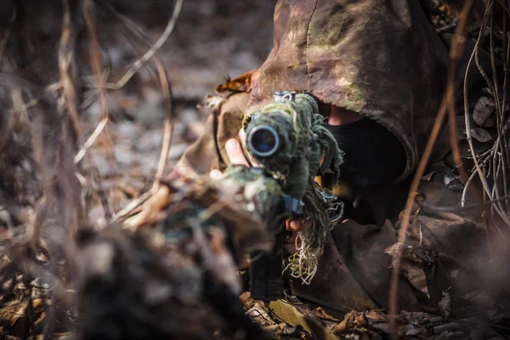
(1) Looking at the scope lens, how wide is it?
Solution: approx. 47 mm
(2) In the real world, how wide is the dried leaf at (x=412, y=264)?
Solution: approx. 67 mm
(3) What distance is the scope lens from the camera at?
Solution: approx. 1036 mm
